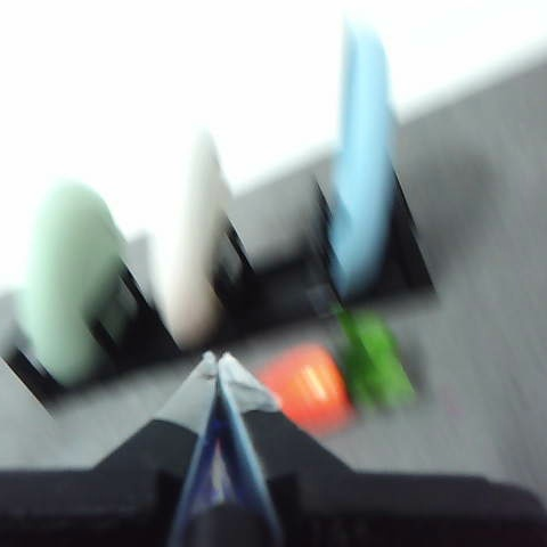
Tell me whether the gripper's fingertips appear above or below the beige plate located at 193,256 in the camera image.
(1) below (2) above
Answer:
1
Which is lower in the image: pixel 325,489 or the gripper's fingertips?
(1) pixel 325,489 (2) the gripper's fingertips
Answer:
1
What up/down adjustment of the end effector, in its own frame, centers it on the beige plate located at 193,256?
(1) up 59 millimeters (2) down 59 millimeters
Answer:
2
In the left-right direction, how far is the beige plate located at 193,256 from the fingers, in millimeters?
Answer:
left 19 millimeters
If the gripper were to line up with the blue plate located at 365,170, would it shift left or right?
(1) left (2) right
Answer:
2
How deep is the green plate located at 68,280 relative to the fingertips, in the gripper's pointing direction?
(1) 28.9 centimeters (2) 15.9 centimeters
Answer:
1
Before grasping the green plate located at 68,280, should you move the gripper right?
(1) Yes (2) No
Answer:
2
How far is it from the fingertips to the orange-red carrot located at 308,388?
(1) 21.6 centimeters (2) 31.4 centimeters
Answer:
1
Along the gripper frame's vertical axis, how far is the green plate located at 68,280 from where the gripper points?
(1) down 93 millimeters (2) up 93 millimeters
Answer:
1
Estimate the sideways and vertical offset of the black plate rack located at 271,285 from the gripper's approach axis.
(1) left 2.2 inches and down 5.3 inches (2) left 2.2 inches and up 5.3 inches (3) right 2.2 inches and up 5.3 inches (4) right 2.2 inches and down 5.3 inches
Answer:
4
